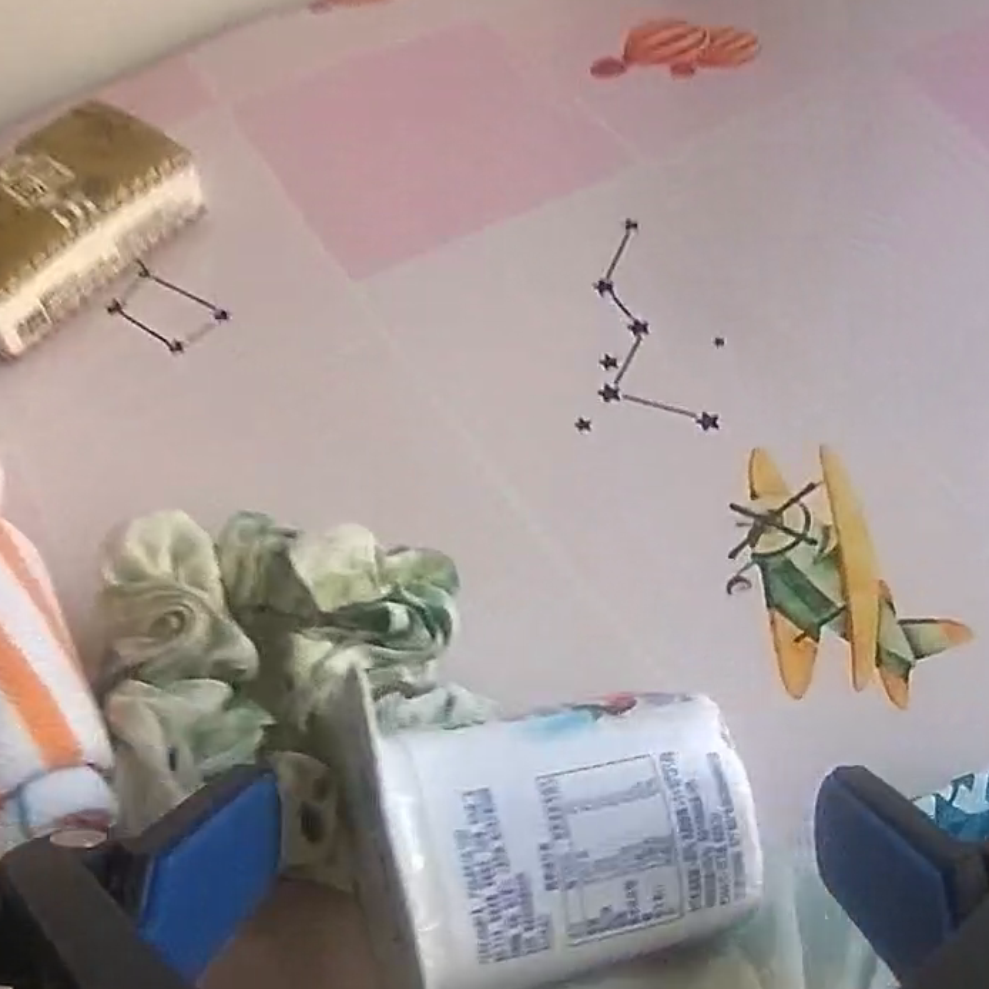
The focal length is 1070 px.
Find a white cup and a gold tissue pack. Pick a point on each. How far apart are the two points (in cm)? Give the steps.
White cup: pixel (573, 842), depth: about 15.9 cm
Gold tissue pack: pixel (60, 223), depth: about 25.8 cm
Difference in the image plane: about 18.9 cm
Depth difference = 25.8 - 15.9 = 9.9 cm
Total distance = sqrt(difference in the image plane^2 + depth difference^2) = sqrt(18.9^2 + 9.9^2) = 21.3 cm
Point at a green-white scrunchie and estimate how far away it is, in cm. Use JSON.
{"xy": [260, 622], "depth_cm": 20.1}
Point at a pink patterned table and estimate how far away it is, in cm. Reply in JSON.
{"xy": [958, 237], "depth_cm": 30.1}
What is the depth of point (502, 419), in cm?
26.7
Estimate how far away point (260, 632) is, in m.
0.199
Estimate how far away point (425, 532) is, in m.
0.251
